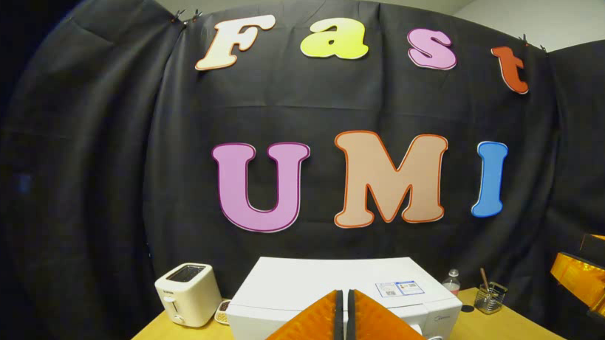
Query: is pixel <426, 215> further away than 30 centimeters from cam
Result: yep
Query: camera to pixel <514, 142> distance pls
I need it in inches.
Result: 23.8 inches
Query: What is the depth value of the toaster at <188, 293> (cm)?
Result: 48.6 centimeters
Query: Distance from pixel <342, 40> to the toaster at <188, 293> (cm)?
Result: 97.7 centimeters
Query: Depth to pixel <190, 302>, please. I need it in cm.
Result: 47.9 centimeters
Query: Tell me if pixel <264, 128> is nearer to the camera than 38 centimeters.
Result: nope
